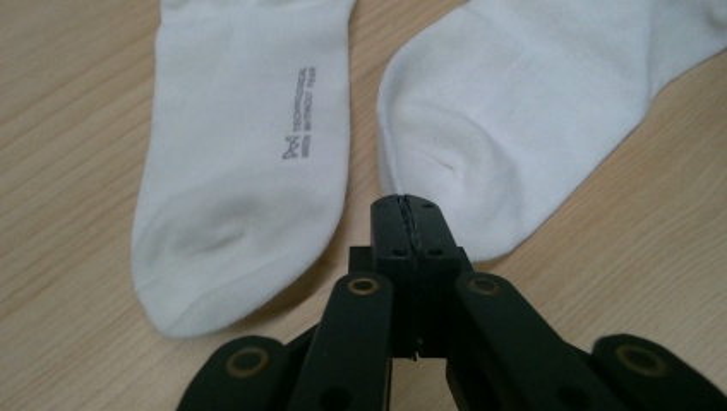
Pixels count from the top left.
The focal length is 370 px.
**Find the distance between point (47, 160) and the camera. In m, please.**
0.150

**Where along the depth axis is point (558, 312), counting from the camera in m?**
0.127

**Please tell me whether point (55, 132) or point (636, 244) is farther from the camera.**
point (55, 132)

